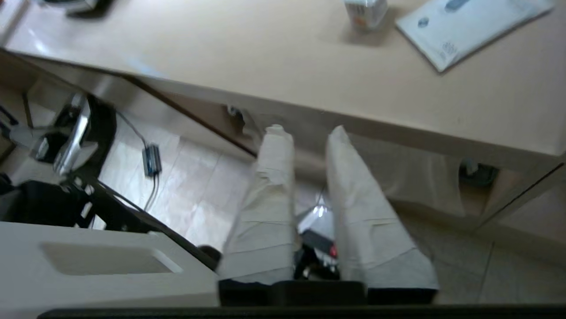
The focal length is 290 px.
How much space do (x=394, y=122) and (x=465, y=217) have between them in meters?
0.541

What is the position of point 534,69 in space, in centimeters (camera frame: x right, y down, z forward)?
(25.8, -9.4, 29.1)

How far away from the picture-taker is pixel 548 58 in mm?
288

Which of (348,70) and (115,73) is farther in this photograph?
(115,73)

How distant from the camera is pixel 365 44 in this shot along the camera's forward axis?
397 mm

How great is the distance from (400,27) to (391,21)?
2.0 cm

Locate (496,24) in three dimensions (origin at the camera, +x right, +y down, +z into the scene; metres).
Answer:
(0.238, -0.153, 0.318)

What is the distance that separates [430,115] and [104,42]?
2.936ft

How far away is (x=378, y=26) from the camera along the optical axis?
39.7 centimetres

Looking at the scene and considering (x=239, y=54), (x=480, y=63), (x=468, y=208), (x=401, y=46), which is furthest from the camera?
(x=468, y=208)

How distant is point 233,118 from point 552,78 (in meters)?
0.893

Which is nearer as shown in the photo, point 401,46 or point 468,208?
point 401,46

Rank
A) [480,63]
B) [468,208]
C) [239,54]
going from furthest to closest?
[468,208], [239,54], [480,63]

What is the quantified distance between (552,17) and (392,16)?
16.8 centimetres

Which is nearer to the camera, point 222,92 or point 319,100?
point 319,100

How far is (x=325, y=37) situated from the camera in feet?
1.431

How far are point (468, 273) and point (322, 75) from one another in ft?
2.916

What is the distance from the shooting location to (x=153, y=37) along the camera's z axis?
0.689 meters

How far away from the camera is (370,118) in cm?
35.7

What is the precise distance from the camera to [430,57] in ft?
1.117

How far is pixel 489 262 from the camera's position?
2.959 feet

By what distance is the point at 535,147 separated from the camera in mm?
269

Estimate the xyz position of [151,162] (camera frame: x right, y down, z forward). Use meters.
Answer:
(-0.772, 0.012, 1.661)
